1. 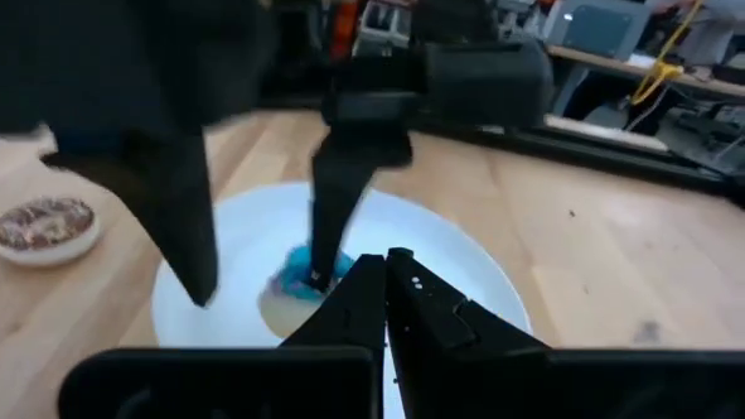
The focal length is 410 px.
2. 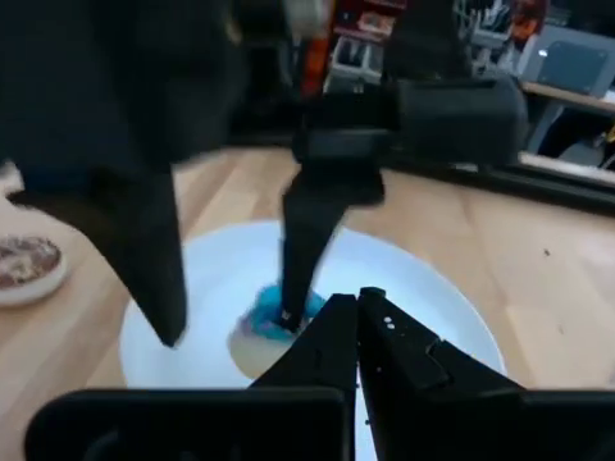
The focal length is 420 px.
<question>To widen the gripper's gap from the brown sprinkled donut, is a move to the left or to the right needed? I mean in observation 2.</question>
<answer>right</answer>
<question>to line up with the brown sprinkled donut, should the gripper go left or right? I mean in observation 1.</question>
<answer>left</answer>
